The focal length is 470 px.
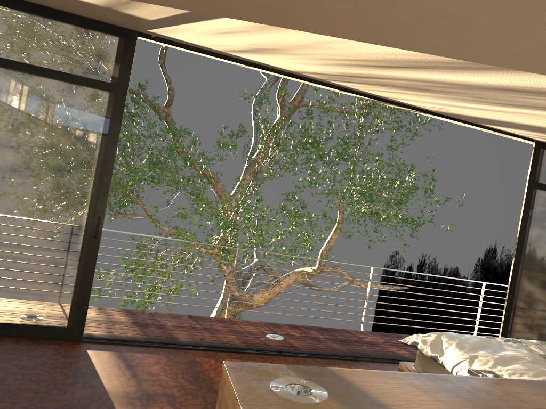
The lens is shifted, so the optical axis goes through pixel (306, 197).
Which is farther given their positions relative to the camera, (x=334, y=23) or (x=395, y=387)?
(x=334, y=23)

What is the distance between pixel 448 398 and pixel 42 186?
338cm

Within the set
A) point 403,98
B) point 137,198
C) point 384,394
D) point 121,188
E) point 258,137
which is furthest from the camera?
point 258,137

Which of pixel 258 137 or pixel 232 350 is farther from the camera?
pixel 258 137

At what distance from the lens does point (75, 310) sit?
3.68m

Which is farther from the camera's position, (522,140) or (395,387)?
(522,140)

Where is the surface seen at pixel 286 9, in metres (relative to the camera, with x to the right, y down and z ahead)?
(-0.08, -0.81, 2.02)

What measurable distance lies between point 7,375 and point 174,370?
1.06 meters

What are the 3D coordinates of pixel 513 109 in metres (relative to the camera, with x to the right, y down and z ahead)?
(1.38, -0.58, 3.12)

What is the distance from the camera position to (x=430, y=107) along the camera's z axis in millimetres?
4211

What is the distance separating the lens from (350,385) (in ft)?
3.96

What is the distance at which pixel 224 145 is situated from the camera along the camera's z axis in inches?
330

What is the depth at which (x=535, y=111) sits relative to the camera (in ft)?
9.80

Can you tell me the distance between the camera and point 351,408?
42.2 inches

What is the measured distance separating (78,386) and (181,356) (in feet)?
3.03

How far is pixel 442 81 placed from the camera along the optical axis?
269cm

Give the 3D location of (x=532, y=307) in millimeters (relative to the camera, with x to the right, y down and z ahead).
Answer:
(2461, 1190, 5112)

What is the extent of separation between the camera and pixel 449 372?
3.35 metres

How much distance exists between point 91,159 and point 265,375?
3037 mm

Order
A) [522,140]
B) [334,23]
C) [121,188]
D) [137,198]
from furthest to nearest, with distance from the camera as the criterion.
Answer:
[137,198]
[121,188]
[522,140]
[334,23]

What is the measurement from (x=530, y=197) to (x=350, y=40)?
12.0 ft

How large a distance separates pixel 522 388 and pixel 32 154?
11.6 ft

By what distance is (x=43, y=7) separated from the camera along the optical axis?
3.50 meters
